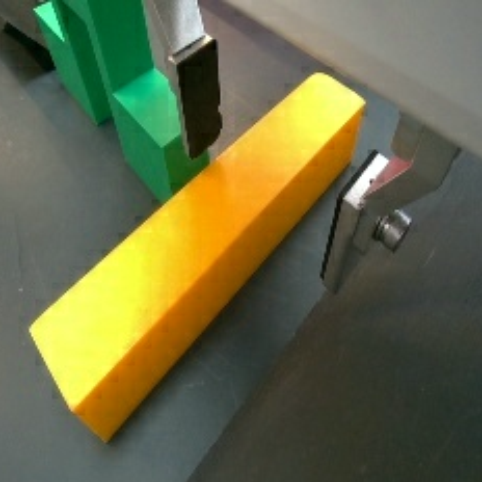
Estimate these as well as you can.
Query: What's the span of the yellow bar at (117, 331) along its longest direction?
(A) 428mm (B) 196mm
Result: B
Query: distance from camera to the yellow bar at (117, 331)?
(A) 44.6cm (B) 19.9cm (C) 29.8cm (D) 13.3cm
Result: D
